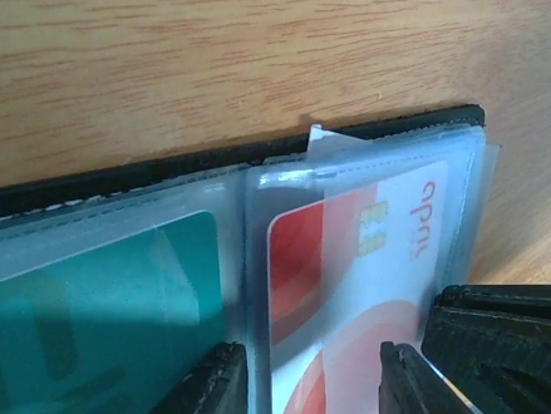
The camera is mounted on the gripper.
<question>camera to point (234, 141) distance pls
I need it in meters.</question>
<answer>Approximately 0.091 meters.</answer>
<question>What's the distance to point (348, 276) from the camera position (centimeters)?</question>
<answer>Approximately 10.4 centimeters.</answer>
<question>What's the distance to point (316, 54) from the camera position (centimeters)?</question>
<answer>Approximately 9.6 centimeters.</answer>
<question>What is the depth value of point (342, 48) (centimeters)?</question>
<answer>Approximately 10.0 centimeters.</answer>
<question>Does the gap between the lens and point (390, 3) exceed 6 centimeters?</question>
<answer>Yes.</answer>
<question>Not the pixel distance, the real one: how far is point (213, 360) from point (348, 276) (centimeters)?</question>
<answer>Approximately 3.4 centimeters.</answer>
